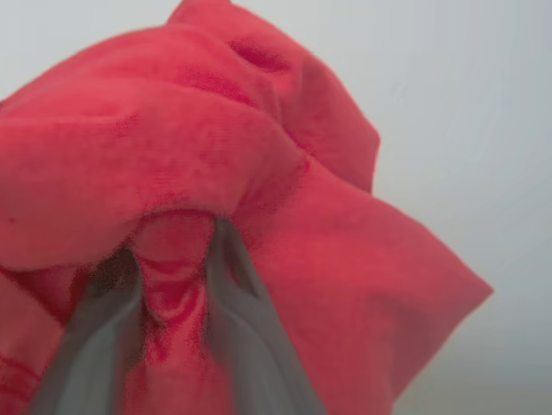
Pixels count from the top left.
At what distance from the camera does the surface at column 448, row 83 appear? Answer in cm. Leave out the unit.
50.7
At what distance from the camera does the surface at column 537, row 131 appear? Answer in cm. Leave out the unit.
52.2
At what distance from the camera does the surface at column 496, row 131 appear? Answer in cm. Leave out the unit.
52.4
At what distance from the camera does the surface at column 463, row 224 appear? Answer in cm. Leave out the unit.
56.7
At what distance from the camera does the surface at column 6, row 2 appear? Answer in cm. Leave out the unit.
48.3
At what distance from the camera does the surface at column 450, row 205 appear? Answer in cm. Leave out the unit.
55.9
